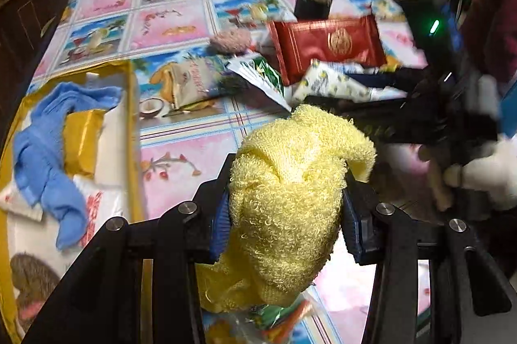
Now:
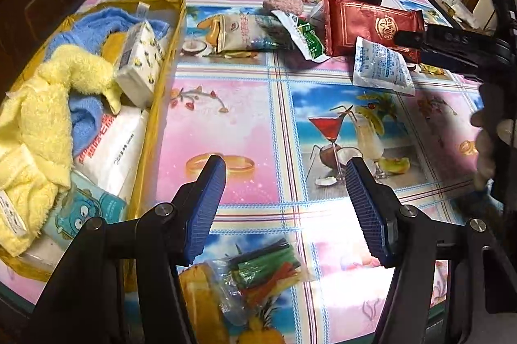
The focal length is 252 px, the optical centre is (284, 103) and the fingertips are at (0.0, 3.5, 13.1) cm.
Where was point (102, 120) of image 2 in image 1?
[88, 205]
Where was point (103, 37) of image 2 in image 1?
[61, 121]
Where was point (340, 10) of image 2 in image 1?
[289, 36]
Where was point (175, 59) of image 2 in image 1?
[136, 127]
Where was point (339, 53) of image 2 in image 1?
[296, 80]
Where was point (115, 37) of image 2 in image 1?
[73, 118]
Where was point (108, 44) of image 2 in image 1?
[68, 128]
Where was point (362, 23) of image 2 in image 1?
[314, 44]
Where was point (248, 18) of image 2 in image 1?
[197, 63]
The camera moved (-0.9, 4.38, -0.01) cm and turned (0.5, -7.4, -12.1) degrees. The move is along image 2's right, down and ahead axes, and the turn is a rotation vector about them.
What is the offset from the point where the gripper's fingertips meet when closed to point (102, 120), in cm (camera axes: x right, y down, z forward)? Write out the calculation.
Match in image 1: (88, 205)
Lens distortion: too large to triangulate
Depth ≈ 16.8 cm
Right of the camera ≈ -15.1 cm
Down from the camera ≈ 1.4 cm
From the fingertips = (right, down, depth) − fingertips = (-15.1, 1.4, 16.8) − (0.0, 3.5, 13.1) = (-15.1, -2.1, 3.7) cm
Between the fingers? no
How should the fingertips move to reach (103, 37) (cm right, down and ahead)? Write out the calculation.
Match in image 1: (61, 121)
Lens distortion: too large to triangulate
Depth ≈ 20.2 cm
Right of the camera ≈ -18.6 cm
Down from the camera ≈ -6.8 cm
From the fingertips = (right, down, depth) − fingertips = (-18.6, -6.8, 20.2) − (0.0, 3.5, 13.1) = (-18.6, -10.3, 7.1) cm
Between the fingers? no
